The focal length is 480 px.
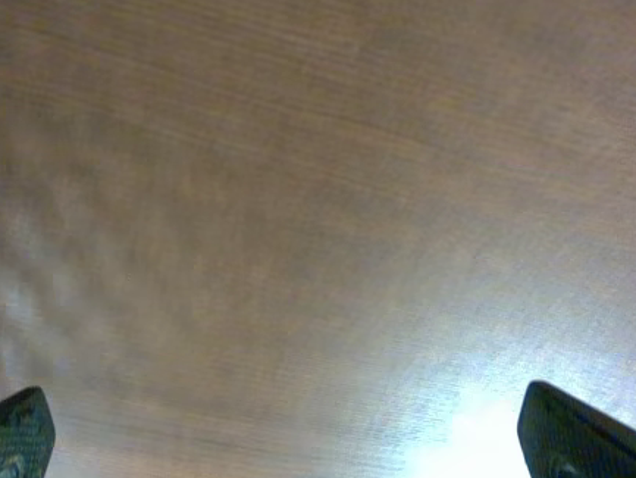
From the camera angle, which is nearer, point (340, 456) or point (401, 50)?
point (401, 50)

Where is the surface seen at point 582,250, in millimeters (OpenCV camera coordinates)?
(123, 6, 230)

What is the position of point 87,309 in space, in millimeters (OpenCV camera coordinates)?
(-117, 36, 233)

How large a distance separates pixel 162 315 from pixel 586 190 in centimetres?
20.9

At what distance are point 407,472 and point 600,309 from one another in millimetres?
129

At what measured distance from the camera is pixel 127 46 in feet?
0.668

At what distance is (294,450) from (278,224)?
0.125 metres

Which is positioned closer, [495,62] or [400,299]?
[495,62]

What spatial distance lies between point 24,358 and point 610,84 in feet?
1.015

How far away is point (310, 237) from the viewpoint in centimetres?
22.6

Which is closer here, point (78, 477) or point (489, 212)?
point (489, 212)

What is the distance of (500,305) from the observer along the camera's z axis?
0.774ft

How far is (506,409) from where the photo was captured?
9.84 inches

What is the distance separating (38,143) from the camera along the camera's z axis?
8.37 inches

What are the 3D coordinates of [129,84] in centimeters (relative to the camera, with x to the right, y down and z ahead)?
(-8.4, -6.9, 20.7)

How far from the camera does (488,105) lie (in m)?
0.213

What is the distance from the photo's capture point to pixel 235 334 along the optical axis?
238 mm

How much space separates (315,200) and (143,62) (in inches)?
3.85

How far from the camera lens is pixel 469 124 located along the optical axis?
0.704 ft

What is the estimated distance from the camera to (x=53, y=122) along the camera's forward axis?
0.211 metres

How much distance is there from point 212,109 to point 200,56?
23 mm
